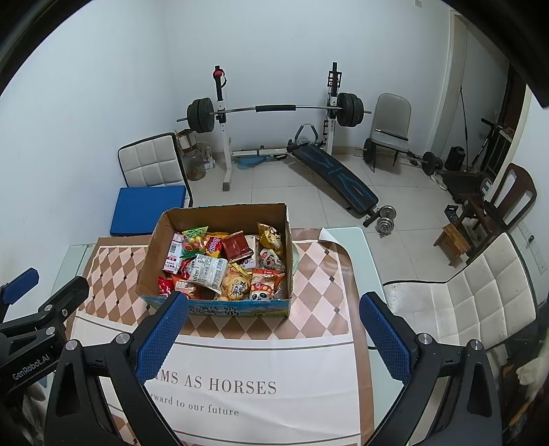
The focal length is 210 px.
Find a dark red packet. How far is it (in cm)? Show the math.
Location: (235, 245)
Endpoints: (224, 251), (247, 242)
Apparent span = √((247 − 224)² + (251 − 242)²) = 25 px
Real span ≈ 6.2 cm
Distance from the camera = focal length × real span / apparent span = 210 × 6.2 / 25 = 52.1 cm
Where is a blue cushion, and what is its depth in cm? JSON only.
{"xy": [140, 206], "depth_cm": 102.7}
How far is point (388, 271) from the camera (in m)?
1.32
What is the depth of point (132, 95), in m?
0.97
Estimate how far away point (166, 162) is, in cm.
106.3
